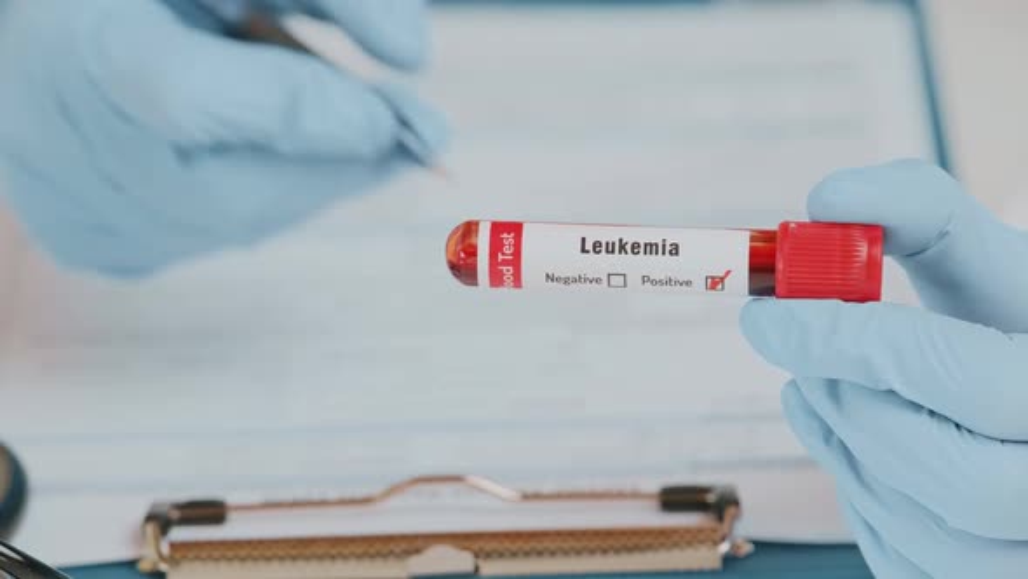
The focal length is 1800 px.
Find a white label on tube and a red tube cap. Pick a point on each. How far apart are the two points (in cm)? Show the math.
White label on tube: at (612, 257), depth ~ 34.3 cm
Red tube cap: at (830, 262), depth ~ 34.2 cm
Difference across the image ~ 4.1 cm
Depth difference = 34.3 - 34.2 = 0.1 cm
Straight-line distance = sqrt(difference across the image**2 + depth difference**2) = sqrt(4.1**2 + 0.1**2) = 4.1 cm
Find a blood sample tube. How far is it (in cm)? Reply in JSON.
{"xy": [673, 257], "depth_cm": 34.1}
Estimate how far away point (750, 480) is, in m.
0.415
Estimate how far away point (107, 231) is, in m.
0.466
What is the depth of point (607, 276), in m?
0.345
